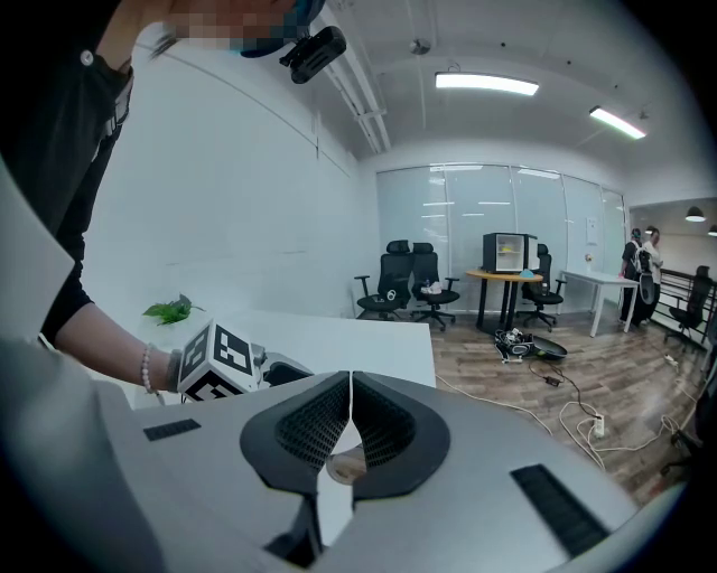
the spot at pixel column 445, row 343 z-depth - 5.7 ft.
the spot at pixel column 452, row 232 depth - 7.5 ft.
range to the spot at pixel column 292, row 327 - 2.1 ft.
extra depth of the spot at pixel column 385, row 229 over the spot at pixel column 486, row 347 - 3.5 ft.
closer one (the spot at pixel column 318, row 307, the spot at pixel column 448, row 151) - The spot at pixel column 318, row 307.
the spot at pixel column 318, row 307–the spot at pixel column 486, row 347 distance - 5.9 ft.
